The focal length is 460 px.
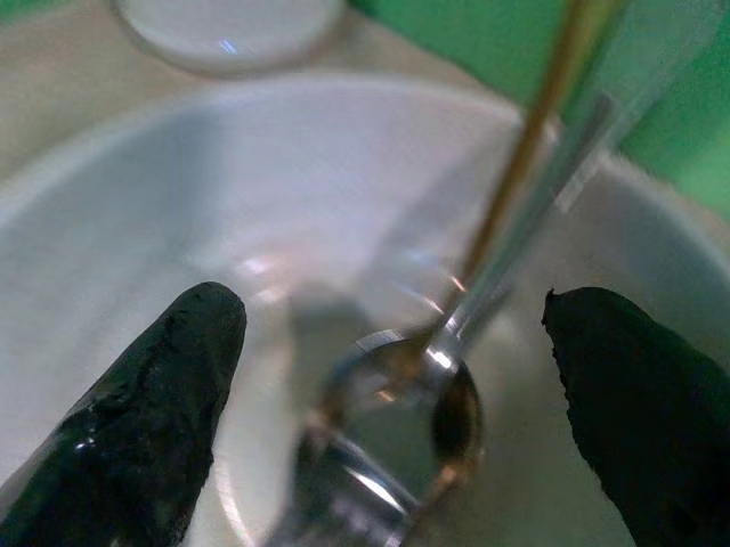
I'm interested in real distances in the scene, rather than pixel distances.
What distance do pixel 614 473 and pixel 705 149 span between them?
0.480ft

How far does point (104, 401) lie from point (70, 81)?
0.21 meters

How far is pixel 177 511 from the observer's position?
0.223 ft

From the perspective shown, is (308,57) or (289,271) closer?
(289,271)

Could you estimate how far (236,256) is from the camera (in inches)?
5.48

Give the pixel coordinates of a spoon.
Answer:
[399,399]

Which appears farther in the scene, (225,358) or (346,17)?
(346,17)

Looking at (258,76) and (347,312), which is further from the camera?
(258,76)

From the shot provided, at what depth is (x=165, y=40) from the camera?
0.688 ft

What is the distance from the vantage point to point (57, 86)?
0.21 metres

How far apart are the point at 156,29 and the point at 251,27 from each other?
4.5 cm

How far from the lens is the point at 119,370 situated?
0.07 m

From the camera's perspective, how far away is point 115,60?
0.732 feet

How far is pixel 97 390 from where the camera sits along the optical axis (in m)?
0.06

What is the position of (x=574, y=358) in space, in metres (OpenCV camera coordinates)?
(0.040, 0.017, 0.089)

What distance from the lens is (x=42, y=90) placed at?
21.1 centimetres

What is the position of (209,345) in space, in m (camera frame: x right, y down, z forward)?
(-0.027, 0.013, 0.081)

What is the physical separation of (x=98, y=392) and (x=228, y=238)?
80 millimetres
